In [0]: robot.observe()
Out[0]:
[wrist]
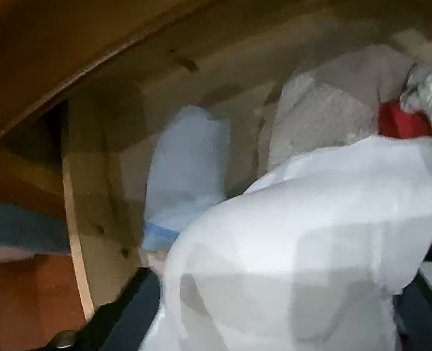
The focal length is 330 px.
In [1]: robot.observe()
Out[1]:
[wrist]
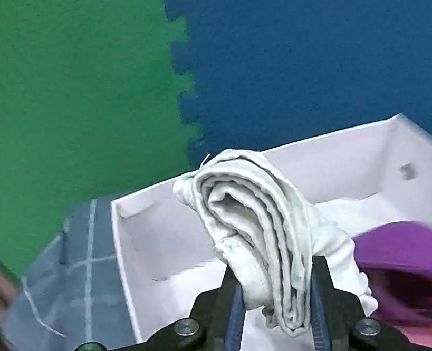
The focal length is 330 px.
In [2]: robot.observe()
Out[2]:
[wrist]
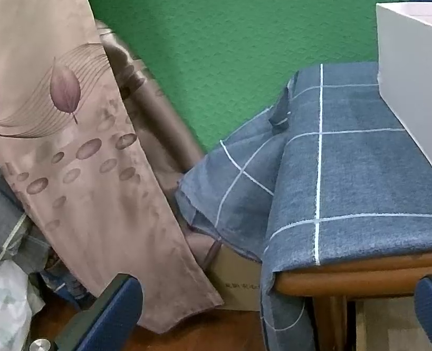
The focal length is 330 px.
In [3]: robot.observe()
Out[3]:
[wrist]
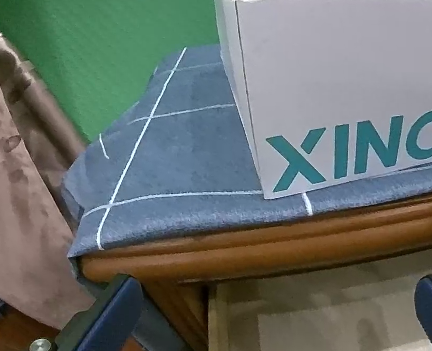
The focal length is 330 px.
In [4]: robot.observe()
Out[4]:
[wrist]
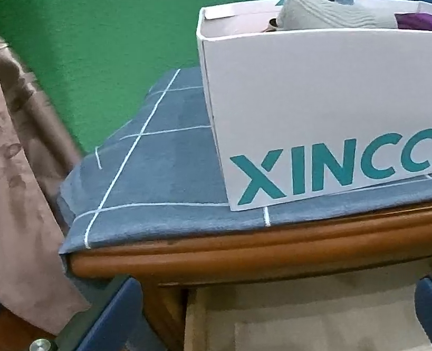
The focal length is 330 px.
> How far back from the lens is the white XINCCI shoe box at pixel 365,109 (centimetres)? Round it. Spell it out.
Eighteen centimetres
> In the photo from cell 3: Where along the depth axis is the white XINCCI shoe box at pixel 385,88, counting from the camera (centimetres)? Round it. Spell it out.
Fifteen centimetres
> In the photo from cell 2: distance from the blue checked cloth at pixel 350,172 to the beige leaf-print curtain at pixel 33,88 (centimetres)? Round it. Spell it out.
Fifty-one centimetres
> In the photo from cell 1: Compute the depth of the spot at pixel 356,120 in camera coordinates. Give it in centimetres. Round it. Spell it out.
Forty-seven centimetres
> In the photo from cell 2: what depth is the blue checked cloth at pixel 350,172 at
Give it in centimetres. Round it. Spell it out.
Twenty-four centimetres
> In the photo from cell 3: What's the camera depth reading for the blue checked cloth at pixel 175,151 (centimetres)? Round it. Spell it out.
Twenty-five centimetres
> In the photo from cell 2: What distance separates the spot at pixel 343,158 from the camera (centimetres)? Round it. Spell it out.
Twenty-six centimetres
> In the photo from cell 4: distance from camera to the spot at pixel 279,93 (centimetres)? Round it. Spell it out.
Seventeen centimetres
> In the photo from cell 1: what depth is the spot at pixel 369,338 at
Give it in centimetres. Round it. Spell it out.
Seven centimetres
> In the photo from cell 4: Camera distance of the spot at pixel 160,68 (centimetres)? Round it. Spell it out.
Sixty centimetres
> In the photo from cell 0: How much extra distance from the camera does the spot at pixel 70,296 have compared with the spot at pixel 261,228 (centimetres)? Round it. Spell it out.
Forty-eight centimetres
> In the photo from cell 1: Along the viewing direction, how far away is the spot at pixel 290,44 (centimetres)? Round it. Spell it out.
Thirty-nine centimetres
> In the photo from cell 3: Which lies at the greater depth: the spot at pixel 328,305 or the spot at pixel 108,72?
The spot at pixel 108,72
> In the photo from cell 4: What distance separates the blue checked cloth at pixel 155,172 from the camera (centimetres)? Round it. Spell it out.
Twenty-seven centimetres
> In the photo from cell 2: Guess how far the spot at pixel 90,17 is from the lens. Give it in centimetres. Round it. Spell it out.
Forty-nine centimetres
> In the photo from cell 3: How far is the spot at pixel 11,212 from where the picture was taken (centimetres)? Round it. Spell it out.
Fifty-two centimetres
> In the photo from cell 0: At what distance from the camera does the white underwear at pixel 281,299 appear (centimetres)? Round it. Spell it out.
Ten centimetres
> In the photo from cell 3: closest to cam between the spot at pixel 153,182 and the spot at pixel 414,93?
The spot at pixel 414,93
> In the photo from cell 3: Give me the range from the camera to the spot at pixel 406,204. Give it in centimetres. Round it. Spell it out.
Sixteen centimetres
